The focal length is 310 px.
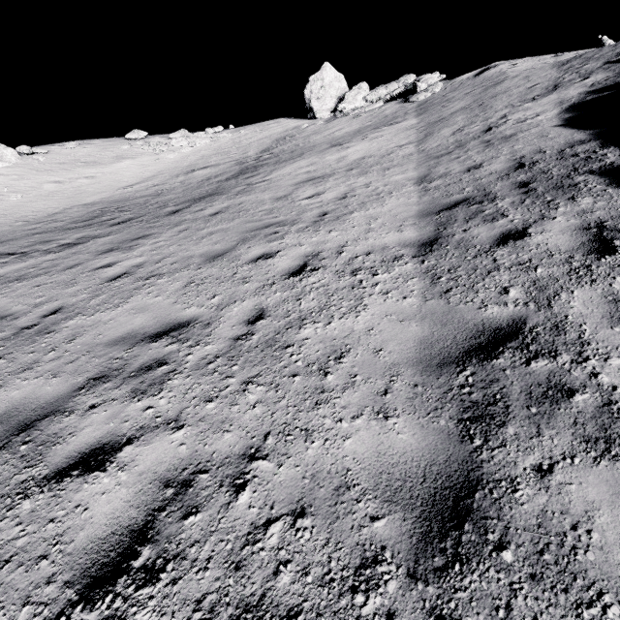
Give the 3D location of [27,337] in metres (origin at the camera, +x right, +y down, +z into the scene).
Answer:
(-4.53, 0.44, 4.98)

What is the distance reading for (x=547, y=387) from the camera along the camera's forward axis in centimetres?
260

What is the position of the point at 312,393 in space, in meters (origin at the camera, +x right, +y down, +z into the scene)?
(0.02, 0.82, 3.04)

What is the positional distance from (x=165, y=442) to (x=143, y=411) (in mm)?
565

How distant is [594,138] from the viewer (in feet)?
23.2

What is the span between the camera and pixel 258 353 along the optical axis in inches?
146

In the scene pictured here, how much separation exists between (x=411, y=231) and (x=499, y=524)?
4.87 metres

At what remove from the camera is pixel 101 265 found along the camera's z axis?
7367mm

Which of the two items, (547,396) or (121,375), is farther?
(121,375)

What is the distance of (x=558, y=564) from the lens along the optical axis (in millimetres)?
1679

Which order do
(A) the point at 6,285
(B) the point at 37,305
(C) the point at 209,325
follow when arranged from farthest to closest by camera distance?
(A) the point at 6,285 → (B) the point at 37,305 → (C) the point at 209,325

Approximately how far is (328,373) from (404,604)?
1.84 m

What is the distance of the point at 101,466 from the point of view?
2705 millimetres

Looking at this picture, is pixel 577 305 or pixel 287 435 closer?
pixel 287 435

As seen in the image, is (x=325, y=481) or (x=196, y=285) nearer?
(x=325, y=481)

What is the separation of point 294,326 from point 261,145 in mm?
19117

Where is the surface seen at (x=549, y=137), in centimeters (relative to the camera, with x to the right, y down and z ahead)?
(618, -445, 798)

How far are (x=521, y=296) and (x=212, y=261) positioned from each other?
525cm

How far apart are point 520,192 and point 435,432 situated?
5.55 metres

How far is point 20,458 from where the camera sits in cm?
291

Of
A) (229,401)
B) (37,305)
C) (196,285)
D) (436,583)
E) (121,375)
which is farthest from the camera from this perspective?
(37,305)

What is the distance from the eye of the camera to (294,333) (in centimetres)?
389

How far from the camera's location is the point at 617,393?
2408mm
